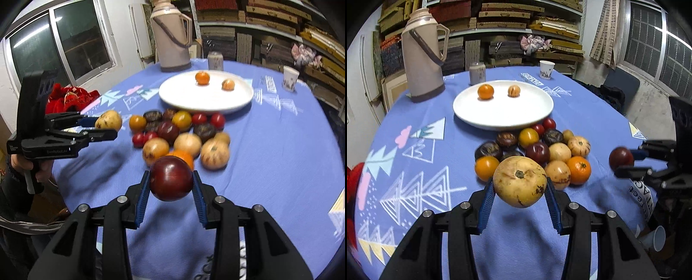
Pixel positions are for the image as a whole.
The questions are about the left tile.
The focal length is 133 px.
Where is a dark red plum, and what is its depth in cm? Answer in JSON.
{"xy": [172, 178], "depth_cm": 10.0}
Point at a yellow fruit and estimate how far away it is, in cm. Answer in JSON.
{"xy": [108, 121], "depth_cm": 17.5}
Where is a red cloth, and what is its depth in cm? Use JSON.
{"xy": [68, 99], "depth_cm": 64.0}
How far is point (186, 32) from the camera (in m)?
0.453
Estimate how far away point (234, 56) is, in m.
1.098
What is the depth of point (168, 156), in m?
0.116
